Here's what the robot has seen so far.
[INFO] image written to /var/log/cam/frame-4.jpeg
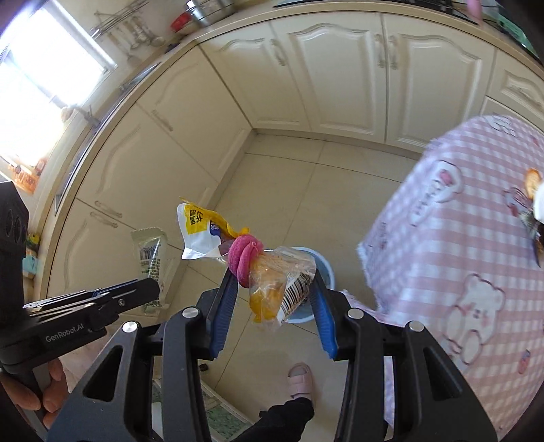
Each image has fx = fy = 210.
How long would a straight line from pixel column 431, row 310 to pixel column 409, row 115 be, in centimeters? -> I'd say 84.9 centimetres.
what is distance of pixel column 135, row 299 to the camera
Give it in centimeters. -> Looks like 11.9 centimetres.
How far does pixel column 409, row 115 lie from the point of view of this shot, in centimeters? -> It's about 65.0 centimetres away.
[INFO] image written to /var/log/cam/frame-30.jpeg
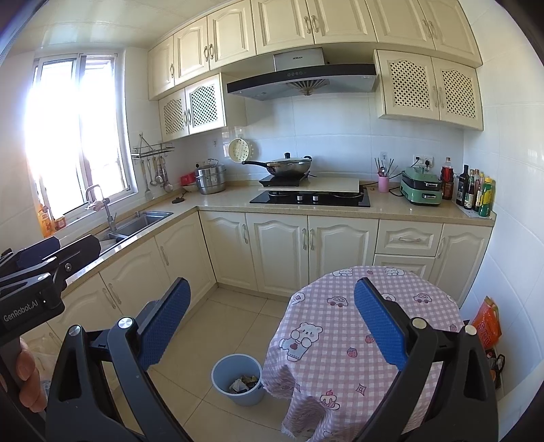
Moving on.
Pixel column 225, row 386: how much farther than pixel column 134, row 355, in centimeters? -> Just about 76.3 centimetres.
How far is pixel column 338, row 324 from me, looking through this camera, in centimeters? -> Close to 51.6 centimetres.
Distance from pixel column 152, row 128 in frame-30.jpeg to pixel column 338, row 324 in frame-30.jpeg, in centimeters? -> roughly 202.3 centimetres
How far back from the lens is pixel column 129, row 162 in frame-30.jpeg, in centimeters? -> I'd estimate 143.8 centimetres.
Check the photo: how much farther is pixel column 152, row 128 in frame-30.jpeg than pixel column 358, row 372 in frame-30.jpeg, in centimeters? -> Just about 121.9 centimetres.
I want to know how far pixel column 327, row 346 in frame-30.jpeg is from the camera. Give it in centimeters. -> The camera is 45.3 centimetres from pixel column 327, row 346 in frame-30.jpeg.
